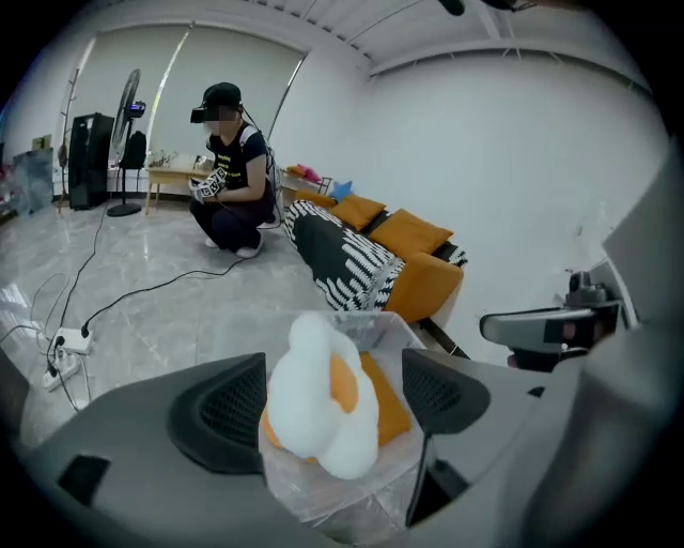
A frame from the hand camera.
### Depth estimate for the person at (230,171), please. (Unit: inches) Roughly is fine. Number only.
29

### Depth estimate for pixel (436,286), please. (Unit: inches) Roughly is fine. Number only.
30

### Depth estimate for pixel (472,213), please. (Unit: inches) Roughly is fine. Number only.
35

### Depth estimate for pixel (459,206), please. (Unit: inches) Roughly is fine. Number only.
38

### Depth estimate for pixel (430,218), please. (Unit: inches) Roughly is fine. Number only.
45

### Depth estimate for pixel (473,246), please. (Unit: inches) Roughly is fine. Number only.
35

